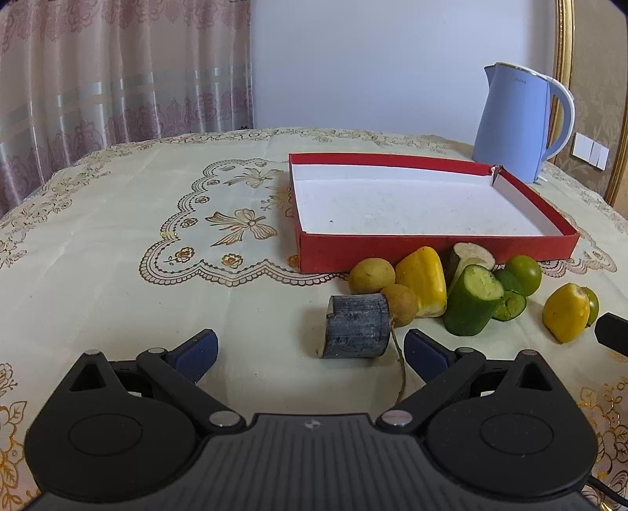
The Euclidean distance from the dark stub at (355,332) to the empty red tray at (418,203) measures 224mm.
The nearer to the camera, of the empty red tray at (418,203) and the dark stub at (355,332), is the dark stub.
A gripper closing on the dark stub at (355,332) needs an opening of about 34mm.
